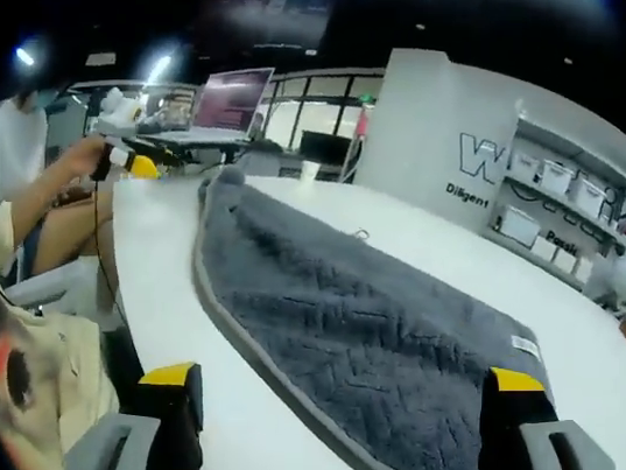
Operator: Order the spot at (363, 183) and the spot at (152, 353) by distance to the camera: which is closest? Reply in plain English.
Robot: The spot at (152, 353) is closest.
Operator: What depth does the camera see the spot at (336, 450) at? Reply in plain English.
Robot: Maybe 95 mm.
Operator: Please tell me the depth of the spot at (405, 376) as seen from the camera. Reply in plain English.
Robot: The camera is 151 mm from the spot at (405, 376).
